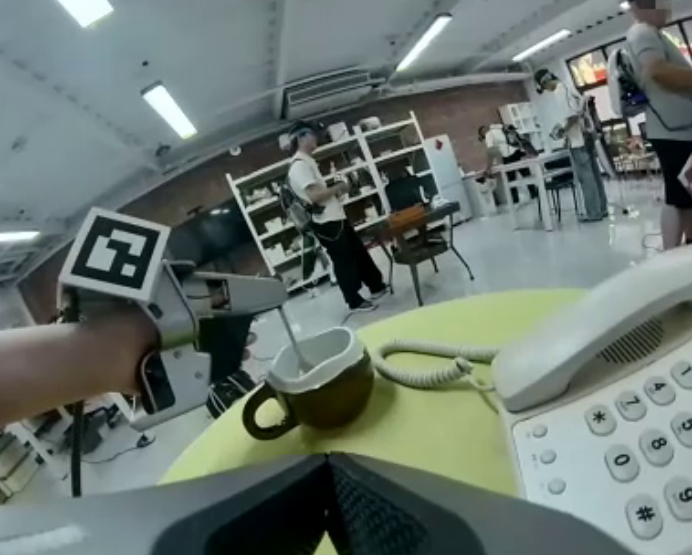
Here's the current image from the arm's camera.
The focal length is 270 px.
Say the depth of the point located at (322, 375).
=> 0.21 m
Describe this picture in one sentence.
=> A hand-held gripper with a square black-and-white marker holds a thin stick in a brown and white mug on a yellow-green table beside a white corded phone, while people wearing backpacks work in the large room behind.
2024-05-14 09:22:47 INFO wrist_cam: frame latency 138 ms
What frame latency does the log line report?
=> 138 ms
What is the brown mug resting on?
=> The yellow-green table
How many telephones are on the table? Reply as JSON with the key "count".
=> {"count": 1}
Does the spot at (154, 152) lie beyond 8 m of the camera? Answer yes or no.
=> no
